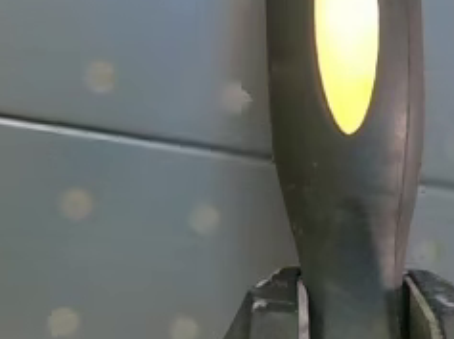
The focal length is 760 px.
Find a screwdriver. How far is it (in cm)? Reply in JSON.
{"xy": [345, 104], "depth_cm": 11.0}
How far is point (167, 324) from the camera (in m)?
0.156
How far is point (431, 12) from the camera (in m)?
0.150
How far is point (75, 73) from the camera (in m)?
0.137
